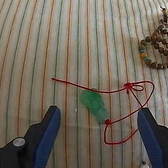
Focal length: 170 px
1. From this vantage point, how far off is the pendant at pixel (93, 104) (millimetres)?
135 millimetres
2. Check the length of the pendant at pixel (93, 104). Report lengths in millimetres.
31 millimetres
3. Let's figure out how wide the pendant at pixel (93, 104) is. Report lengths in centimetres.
1.5 centimetres
